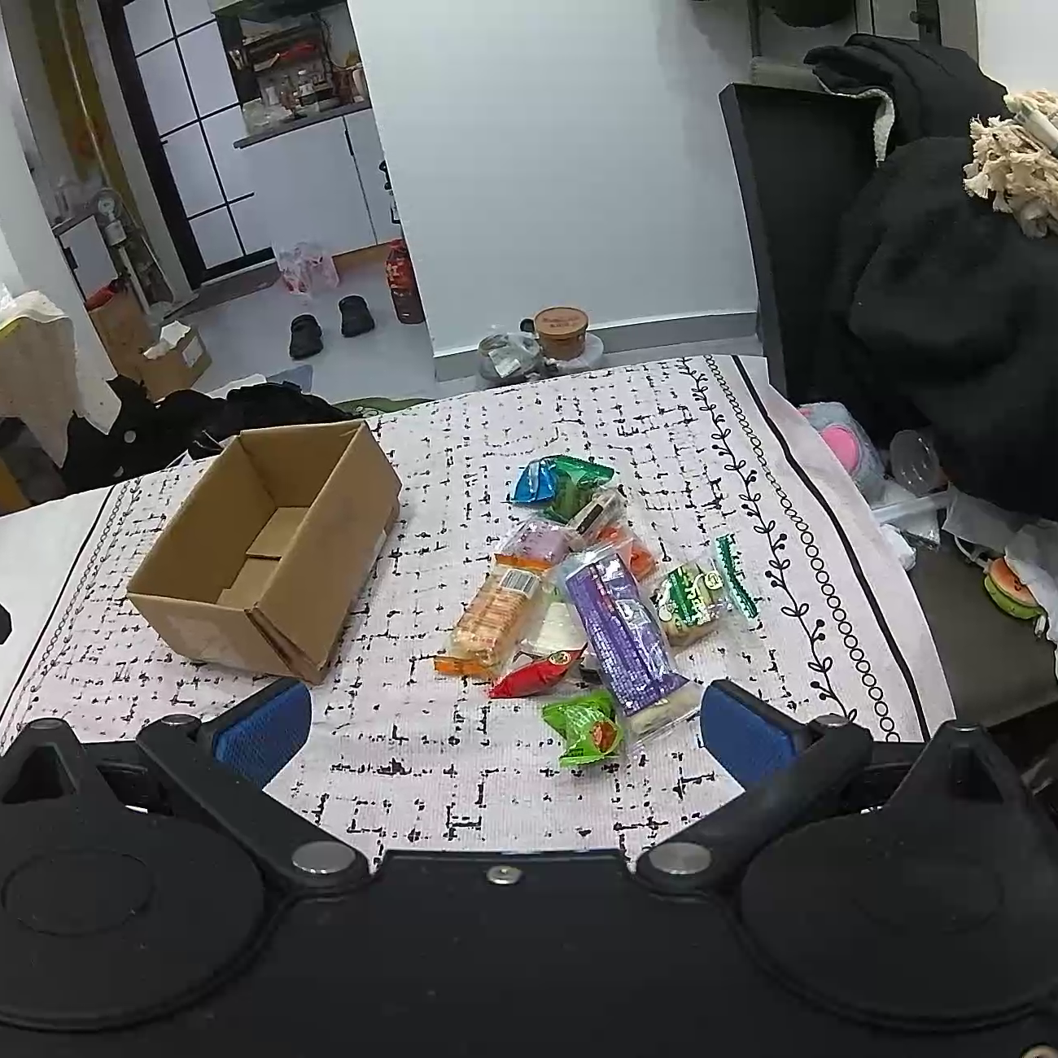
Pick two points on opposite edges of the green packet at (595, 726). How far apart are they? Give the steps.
Physical span ≈ 3.6 cm
Opposite edges: (560, 738), (617, 719)
Apparent span = sqrt((617 - 560)^2 + (738 - 719)^2) = 60 px
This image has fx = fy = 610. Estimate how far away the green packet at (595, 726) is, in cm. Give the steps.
Depth = focal length * physical span / apparent span = 610 * 3.6 / 60 = 36.6 cm
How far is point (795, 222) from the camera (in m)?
0.45
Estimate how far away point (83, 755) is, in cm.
6.8
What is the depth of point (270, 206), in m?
2.31
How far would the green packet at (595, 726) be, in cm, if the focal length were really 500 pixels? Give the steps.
Depth = focal length * physical span / apparent span = 500 * 3.6 / 60 = 30.0 cm
